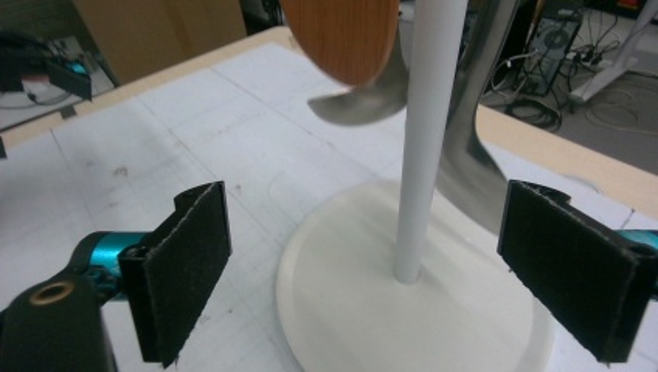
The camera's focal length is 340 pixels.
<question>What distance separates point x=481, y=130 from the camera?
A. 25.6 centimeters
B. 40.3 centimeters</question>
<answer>B</answer>
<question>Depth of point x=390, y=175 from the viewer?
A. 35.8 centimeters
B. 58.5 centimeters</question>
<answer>A</answer>
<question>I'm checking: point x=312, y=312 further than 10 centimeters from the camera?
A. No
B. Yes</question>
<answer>B</answer>
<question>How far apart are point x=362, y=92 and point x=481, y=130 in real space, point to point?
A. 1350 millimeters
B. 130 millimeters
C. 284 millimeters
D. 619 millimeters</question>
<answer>C</answer>
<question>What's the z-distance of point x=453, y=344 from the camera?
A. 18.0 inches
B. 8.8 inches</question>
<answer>B</answer>
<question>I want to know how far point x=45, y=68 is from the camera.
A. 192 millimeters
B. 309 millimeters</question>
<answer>B</answer>
